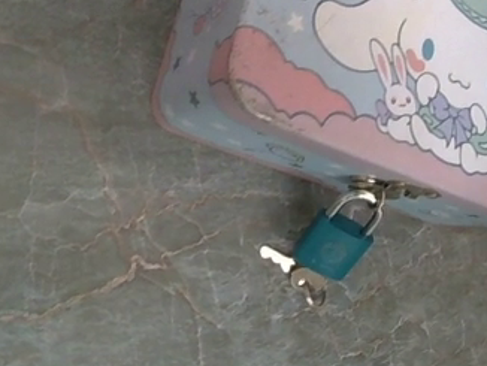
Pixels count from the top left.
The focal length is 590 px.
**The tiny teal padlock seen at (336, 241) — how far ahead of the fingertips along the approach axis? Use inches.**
4.7 in more.

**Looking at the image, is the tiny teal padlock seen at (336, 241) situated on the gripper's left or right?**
Hmm, right.

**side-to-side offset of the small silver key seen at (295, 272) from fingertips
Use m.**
Around 0.016 m to the right.

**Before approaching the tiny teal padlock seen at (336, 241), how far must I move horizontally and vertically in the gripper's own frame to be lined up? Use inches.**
The gripper should go 1.2 in to the right and 3.0 in down.

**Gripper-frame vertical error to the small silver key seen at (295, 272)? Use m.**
The gripper's vertical error to the small silver key seen at (295, 272), expressed in its own frame, is 0.103 m down.

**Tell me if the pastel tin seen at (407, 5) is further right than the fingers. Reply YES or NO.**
YES

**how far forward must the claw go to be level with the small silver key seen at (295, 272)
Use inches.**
5.1 in in the pointing direction.

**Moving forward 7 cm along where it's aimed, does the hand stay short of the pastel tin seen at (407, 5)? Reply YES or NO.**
YES

